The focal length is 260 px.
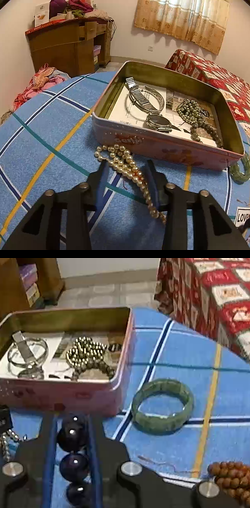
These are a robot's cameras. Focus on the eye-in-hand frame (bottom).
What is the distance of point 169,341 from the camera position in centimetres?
34.2

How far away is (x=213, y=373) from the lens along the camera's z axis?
0.285m

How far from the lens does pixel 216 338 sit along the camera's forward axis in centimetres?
52.3

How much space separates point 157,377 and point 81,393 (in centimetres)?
9.4

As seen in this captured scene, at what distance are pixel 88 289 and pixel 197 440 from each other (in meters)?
2.108

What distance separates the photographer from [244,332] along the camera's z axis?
0.388m

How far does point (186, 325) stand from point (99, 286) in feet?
4.806

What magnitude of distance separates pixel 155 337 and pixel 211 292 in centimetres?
27.4

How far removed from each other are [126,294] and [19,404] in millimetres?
1833

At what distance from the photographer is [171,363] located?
0.310m

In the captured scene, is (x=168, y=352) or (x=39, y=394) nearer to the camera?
(x=39, y=394)

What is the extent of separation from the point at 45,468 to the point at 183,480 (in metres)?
0.150

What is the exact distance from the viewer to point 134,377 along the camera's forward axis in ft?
1.002

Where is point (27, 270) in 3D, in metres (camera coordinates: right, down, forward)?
(-0.621, -0.734, 1.467)

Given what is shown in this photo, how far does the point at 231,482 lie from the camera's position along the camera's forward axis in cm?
17.0

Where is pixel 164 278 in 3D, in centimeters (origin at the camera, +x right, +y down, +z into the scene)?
(24.5, -57.8, 136.2)

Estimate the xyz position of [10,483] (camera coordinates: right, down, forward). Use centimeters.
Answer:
(-3.4, 3.2, 7.0)

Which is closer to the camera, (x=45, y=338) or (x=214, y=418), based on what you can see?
(x=214, y=418)

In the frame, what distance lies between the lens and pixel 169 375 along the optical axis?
11.66 inches

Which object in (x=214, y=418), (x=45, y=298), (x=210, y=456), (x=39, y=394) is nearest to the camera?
(x=210, y=456)

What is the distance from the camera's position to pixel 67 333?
383 millimetres

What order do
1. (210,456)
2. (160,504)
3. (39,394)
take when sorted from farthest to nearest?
1. (39,394)
2. (210,456)
3. (160,504)
